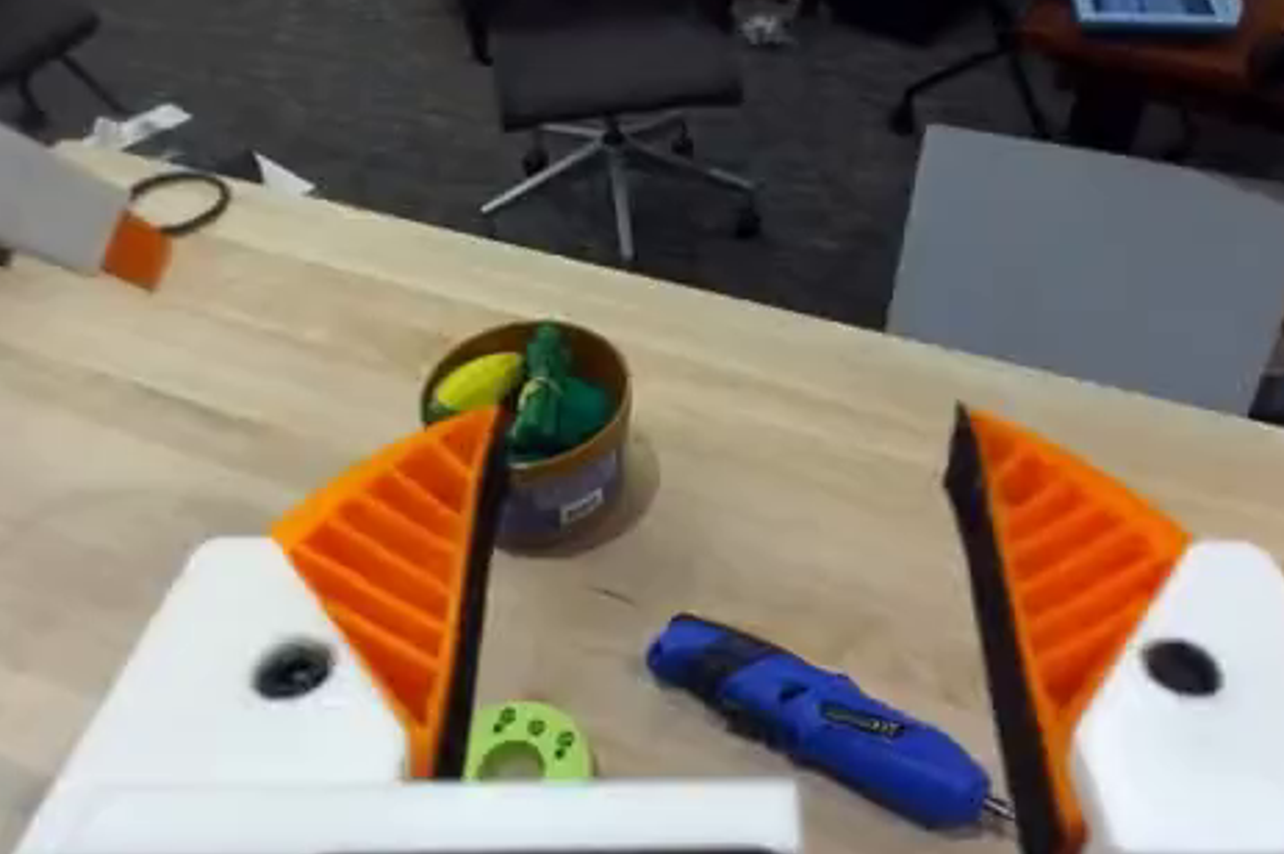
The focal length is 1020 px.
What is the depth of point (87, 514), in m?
0.724
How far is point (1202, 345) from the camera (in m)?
1.628
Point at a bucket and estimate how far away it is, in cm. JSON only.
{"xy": [567, 489], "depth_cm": 66.3}
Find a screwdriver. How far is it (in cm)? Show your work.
Location: (788, 702)
Edge pixels: (814, 767), (856, 683)
Apparent span = sqrt((856 - 814)^2 + (767 - 683)^2) = 94 px
Physical span: about 5.2 cm
Depth = focal length * physical span / apparent span = 1020 * 5.2 / 94 = 56.4 cm
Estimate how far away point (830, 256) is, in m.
2.269
